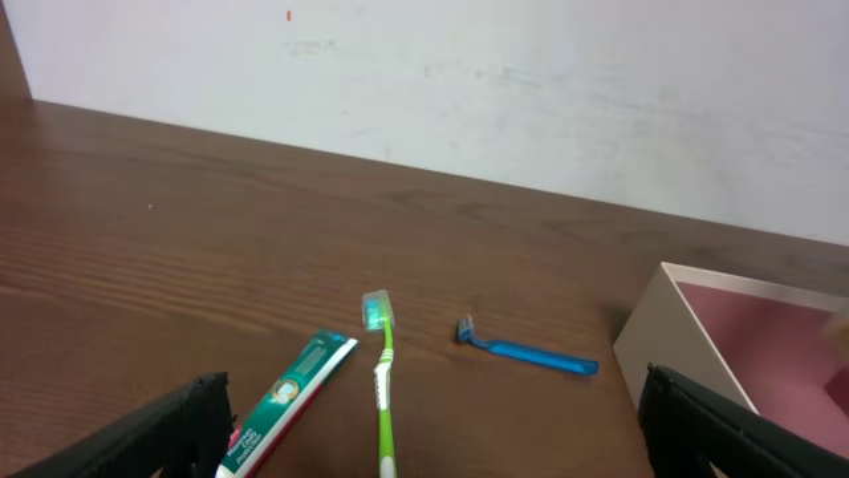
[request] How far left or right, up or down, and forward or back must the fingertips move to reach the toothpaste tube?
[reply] 8.3 centimetres left, 12.3 centimetres down and 11.2 centimetres forward
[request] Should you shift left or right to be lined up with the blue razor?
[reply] right
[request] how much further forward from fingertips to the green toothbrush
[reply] 19.9 centimetres
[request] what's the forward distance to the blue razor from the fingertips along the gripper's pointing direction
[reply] 18.4 centimetres
